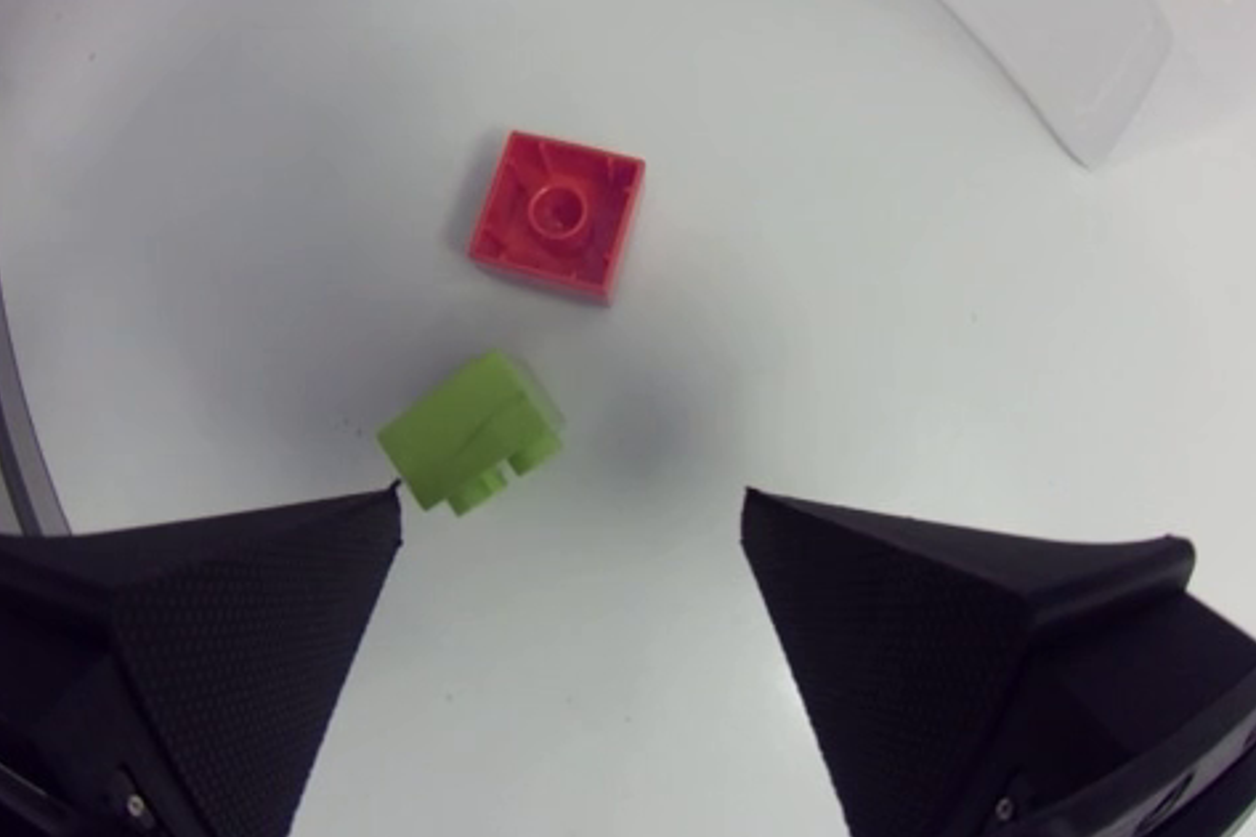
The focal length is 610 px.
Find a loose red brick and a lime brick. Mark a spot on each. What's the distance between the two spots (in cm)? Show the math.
Loose red brick: at (558, 211), depth: about 13.9 cm
Lime brick: at (476, 429), depth: about 11.8 cm
Offset across the image: about 5.0 cm
Depth offset = 13.9 - 11.8 = 2.1 cm
Straight-line distance = sqrt(offset across the image^2 + depth offset^2) = sqrt(5.0^2 + 2.1^2) = 5.4 cm
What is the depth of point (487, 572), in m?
0.144
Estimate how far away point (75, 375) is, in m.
0.164
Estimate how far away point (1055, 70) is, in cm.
14.3
